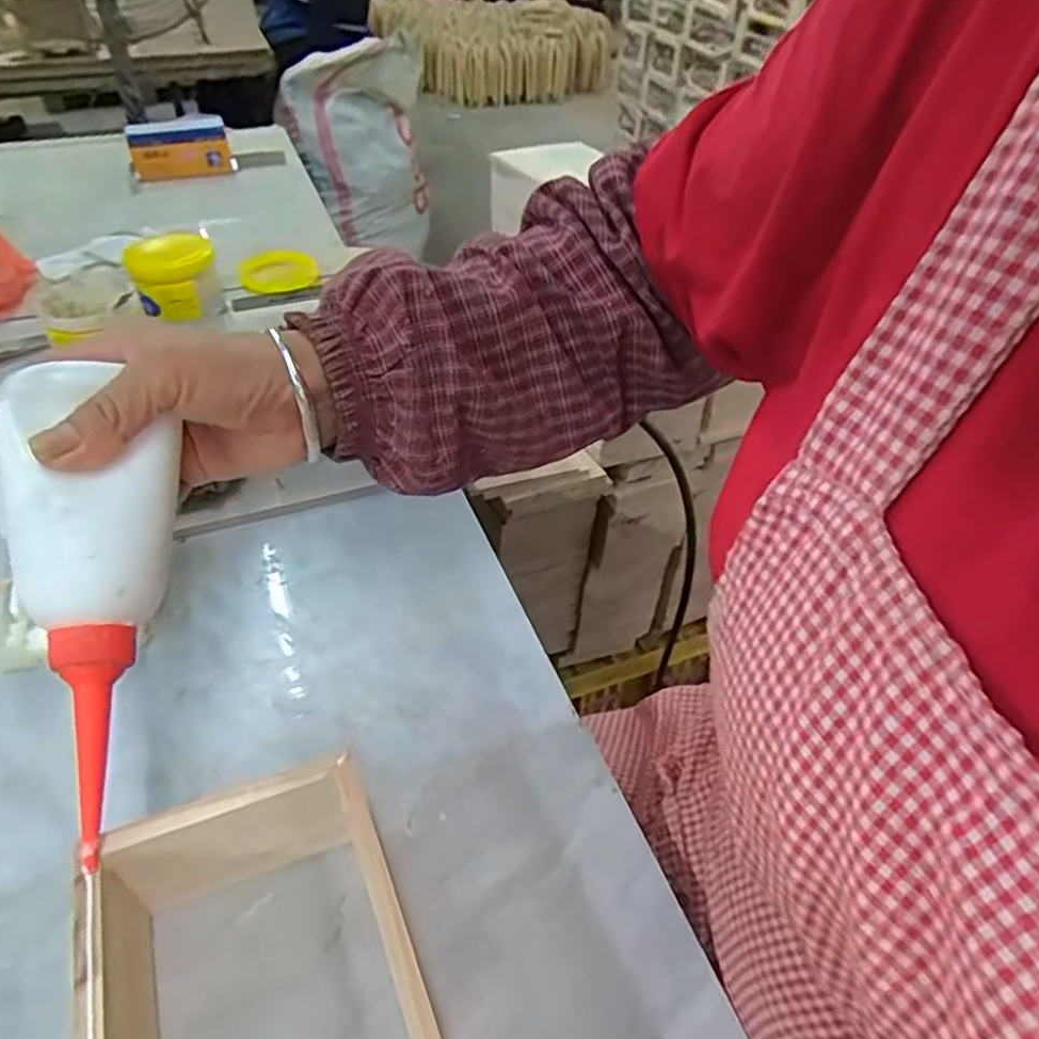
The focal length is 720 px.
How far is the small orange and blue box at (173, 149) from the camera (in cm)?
97.7
